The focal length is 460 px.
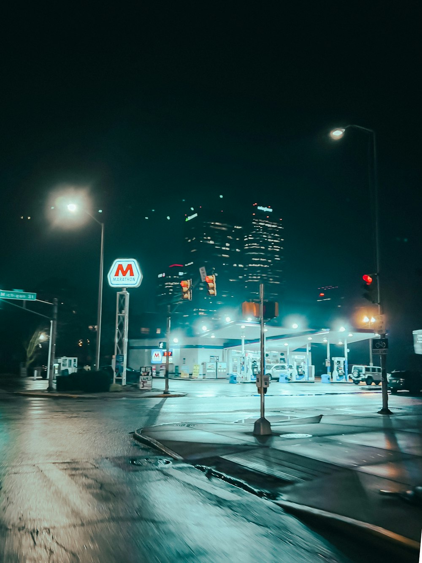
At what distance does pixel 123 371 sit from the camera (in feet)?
121

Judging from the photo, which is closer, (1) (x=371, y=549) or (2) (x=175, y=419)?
(1) (x=371, y=549)

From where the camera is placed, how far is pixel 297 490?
652 cm

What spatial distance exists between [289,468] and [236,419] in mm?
7581

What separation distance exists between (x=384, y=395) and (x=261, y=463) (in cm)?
1084

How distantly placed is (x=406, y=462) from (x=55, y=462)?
6568 mm

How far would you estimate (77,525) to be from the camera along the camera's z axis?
17.0 feet

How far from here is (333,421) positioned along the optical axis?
1469cm

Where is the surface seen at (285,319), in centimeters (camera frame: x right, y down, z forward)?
(902, 455, 5538)

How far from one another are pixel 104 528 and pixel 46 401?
66.8 feet

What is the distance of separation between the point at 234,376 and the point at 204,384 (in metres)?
5.43

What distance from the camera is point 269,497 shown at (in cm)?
630

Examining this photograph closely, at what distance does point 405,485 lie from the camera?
6.85 metres

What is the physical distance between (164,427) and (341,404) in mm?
12792

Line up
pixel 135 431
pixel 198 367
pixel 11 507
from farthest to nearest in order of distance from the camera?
pixel 198 367 > pixel 135 431 > pixel 11 507

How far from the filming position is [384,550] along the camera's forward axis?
4.57m

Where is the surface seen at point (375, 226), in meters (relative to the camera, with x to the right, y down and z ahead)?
(6.87, -2.31, 19.12)

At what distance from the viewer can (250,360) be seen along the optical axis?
53.2 metres

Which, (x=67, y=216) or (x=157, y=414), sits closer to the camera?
(x=157, y=414)

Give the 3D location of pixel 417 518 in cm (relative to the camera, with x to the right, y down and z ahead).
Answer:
(243, 278, 538)

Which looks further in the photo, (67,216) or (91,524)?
(67,216)

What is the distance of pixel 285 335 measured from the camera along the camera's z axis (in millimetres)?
53250

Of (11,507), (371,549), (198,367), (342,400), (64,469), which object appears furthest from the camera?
(198,367)
